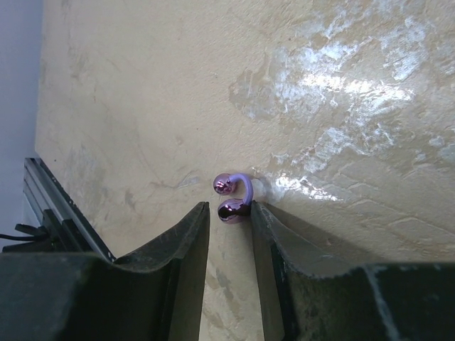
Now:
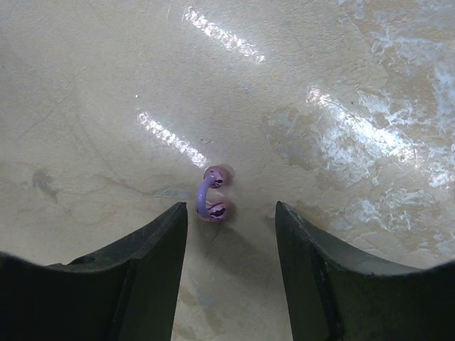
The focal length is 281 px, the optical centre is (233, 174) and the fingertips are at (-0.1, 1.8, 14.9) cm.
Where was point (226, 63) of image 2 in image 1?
[201, 63]
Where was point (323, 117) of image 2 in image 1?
[271, 65]
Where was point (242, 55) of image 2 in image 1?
[209, 50]
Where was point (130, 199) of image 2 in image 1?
[167, 195]
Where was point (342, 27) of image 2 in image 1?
out of view
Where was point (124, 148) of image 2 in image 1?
[160, 156]
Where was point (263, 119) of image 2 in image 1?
[230, 92]
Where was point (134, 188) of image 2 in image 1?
[168, 185]
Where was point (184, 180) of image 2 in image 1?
[192, 167]
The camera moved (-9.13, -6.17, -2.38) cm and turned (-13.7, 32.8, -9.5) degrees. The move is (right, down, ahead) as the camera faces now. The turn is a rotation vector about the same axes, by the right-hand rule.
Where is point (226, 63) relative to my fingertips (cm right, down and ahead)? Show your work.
Same point in image 1: (201, 63)
Lens distortion: small
With the camera's turn undone = (201, 63) rotated by (13.7, -32.8, 9.5) degrees = (18, -97)
Shift in x = 18 - 226 = -208 px
Pixels from centre = 18 - 233 = -215 px
Depth = (focal length * move right - pixels from centre * move ahead) / shift = (281 * (-9.13) - (-215) * (-2.38)) / (-208) = (-2565.53 - 511.7) / (-208) = -3077.23 / (-208) = 14.8 cm
Right of the camera = (x - centre x) * depth / focal length = (226 - 233) * 14.8 / 281 = -0.4 cm
Down from the camera = (y - centre y) * depth / focal length = (63 - 174) * 14.8 / 281 = -5.8 cm
From the fingertips = (right, down, depth) - fingertips = (-0.4, -5.8, 14.8) - (-0.1, 1.8, 14.9) = (-0.3, -7.6, -0.1) cm
Would closing now pinch that exact spot? no
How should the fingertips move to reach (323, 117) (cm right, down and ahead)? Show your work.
Same point in image 1: (271, 65)
Lens distortion: small
With the camera's turn undone = (271, 65) rotated by (13.7, -32.8, 9.5) degrees = (124, -41)
Shift in x = 124 - 323 = -199 px
Pixels from centre = 124 - 233 = -109 px
Depth = (focal length * move right - pixels from centre * move ahead) / shift = (281 * (-9.13) - (-109) * (-2.38)) / (-199) = (-2565.53 - 259.42) / (-199) = -2824.95 / (-199) = 14.2 cm
Right of the camera = (x - centre x) * depth / focal length = (323 - 233) * 14.2 / 281 = 4.5 cm
Down from the camera = (y - centre y) * depth / focal length = (117 - 174) * 14.2 / 281 = -2.9 cm
From the fingertips = (right, down, depth) - fingertips = (4.5, -2.9, 14.2) - (-0.1, 1.8, 14.9) = (4.6, -4.7, -0.7) cm
Would closing now pinch that exact spot? no
